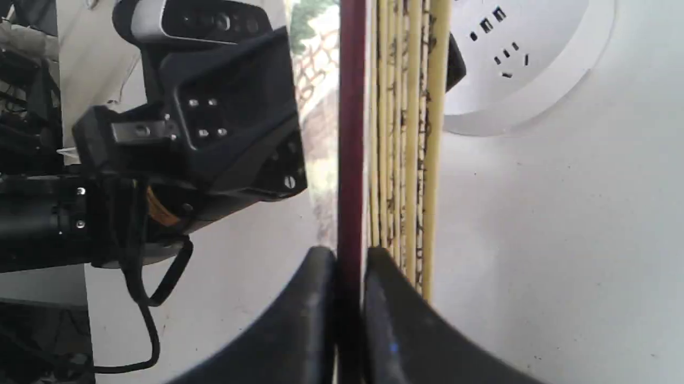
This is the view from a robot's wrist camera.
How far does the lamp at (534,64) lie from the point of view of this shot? Looks like 27.9 centimetres.
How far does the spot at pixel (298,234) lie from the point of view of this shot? Looks like 42.2 centimetres.
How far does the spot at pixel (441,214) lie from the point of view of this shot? Looks like 32.8 centimetres.
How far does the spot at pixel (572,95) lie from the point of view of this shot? Looks like 29.1 centimetres.
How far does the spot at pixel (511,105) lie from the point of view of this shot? Looks like 29.1 centimetres.
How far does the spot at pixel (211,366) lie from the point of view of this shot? Looks like 6.6 centimetres.
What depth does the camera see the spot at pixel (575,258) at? I'd estimate 26.1 centimetres.
